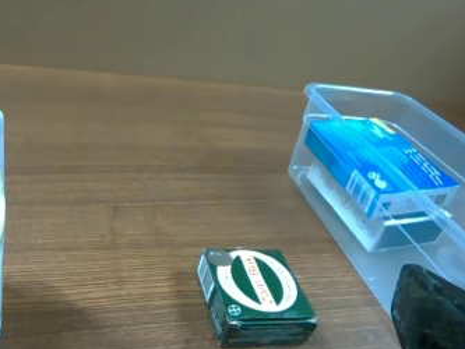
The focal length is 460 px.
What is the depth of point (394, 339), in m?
0.32
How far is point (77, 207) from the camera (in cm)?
37.6
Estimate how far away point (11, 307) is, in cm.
28.2
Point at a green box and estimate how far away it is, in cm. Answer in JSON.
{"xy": [259, 307], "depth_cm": 28.6}
